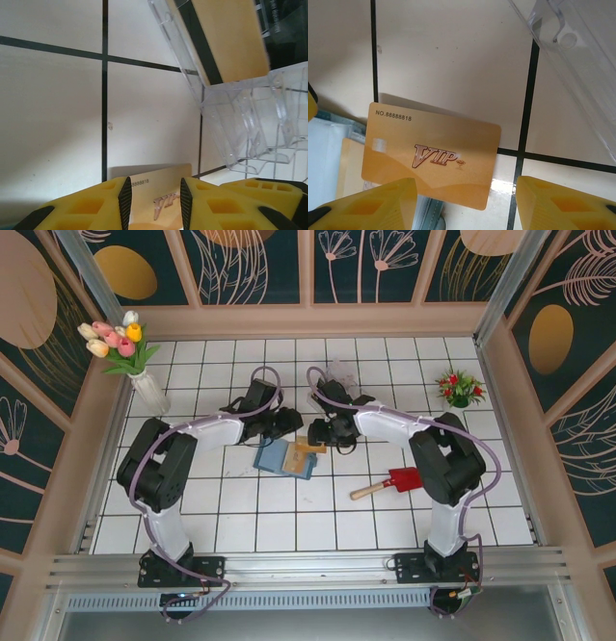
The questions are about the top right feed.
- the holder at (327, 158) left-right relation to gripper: left
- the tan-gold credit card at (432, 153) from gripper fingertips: 3.4 centimetres
